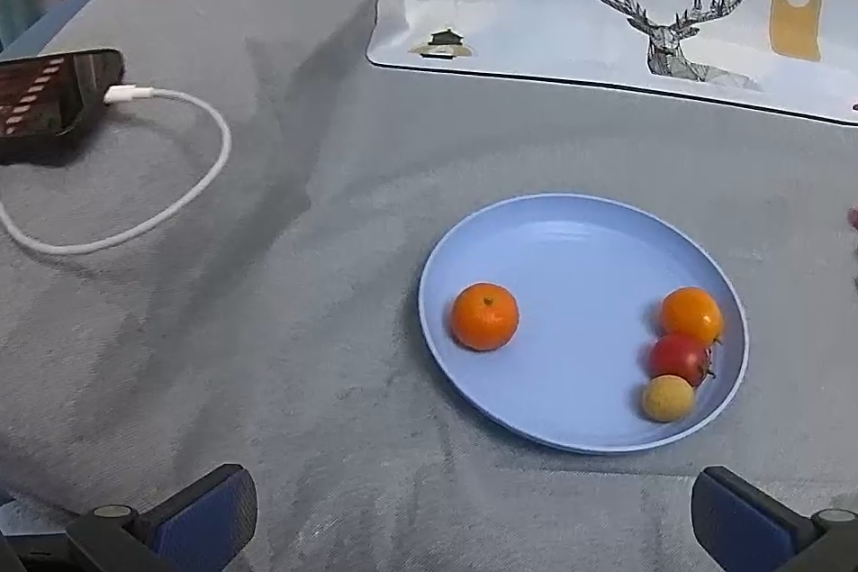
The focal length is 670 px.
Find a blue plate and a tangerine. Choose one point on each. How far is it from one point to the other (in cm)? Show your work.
Blue plate: pixel (499, 249), depth ≈ 43.5 cm
Tangerine: pixel (485, 317), depth ≈ 37.3 cm
Difference in the image plane ≈ 4.4 cm
Depth difference = 43.5 - 37.3 = 6.2 cm
Distance = sqrt(difference in the image plane^2 + depth difference^2) = sqrt(4.4^2 + 6.2^2) = 7.6 cm
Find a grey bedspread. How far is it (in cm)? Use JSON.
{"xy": [319, 295], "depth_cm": 40.8}
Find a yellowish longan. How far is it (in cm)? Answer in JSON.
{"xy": [667, 400], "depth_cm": 35.5}
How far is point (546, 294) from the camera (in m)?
0.419
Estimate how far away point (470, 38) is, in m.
0.651
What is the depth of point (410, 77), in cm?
58.6
